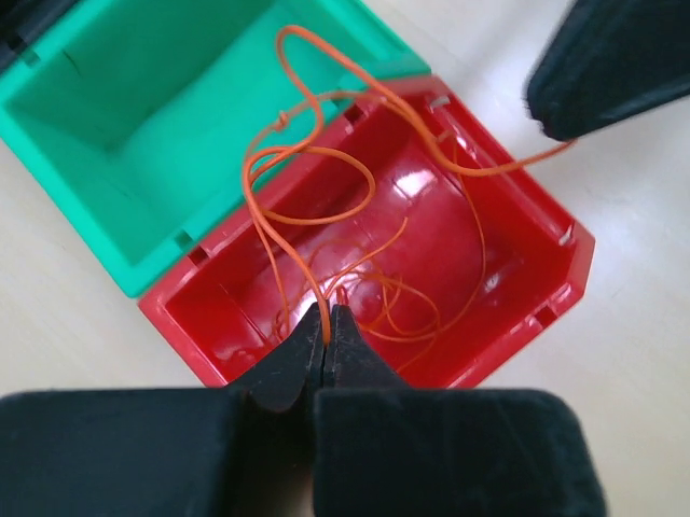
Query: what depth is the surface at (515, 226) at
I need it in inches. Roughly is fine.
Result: 9
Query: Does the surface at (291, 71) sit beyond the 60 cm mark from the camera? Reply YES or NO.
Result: NO
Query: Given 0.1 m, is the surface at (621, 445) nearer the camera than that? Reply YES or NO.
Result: NO
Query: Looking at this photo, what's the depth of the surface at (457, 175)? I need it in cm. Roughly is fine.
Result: 23
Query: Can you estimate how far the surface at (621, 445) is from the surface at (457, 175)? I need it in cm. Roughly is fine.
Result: 18
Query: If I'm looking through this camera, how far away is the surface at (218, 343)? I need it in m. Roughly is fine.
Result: 0.19
